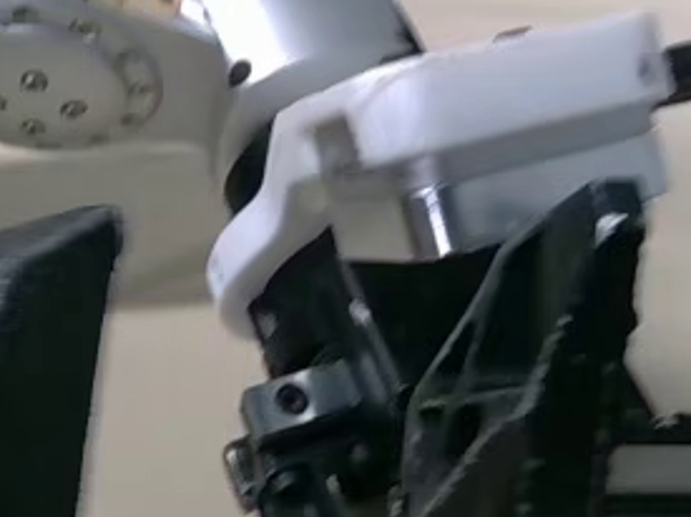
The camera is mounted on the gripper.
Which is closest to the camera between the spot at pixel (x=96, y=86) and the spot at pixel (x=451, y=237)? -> spot at pixel (x=451, y=237)
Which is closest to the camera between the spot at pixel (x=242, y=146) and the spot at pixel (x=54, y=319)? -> spot at pixel (x=54, y=319)
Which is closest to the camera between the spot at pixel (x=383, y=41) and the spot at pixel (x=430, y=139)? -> spot at pixel (x=430, y=139)
